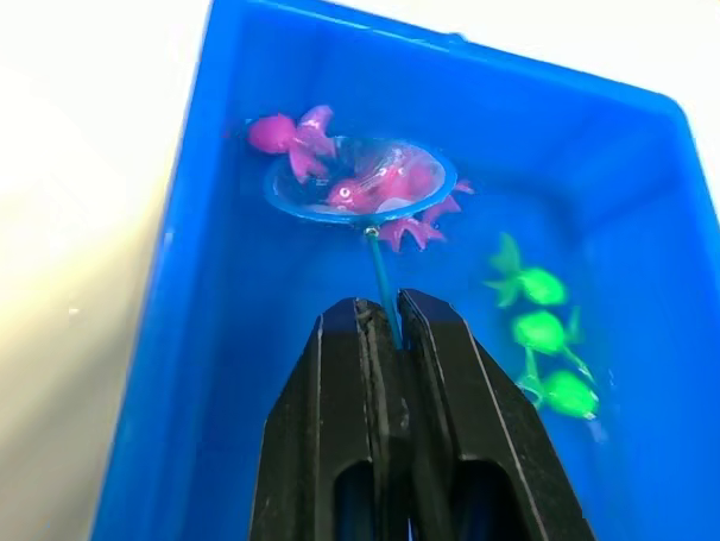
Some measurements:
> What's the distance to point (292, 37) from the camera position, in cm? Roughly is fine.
17 cm
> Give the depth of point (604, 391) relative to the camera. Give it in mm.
202 mm
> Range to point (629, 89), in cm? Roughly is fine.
20 cm
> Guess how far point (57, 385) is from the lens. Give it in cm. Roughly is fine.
17 cm
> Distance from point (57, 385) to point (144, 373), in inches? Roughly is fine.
4 in
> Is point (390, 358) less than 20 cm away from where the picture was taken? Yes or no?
Yes
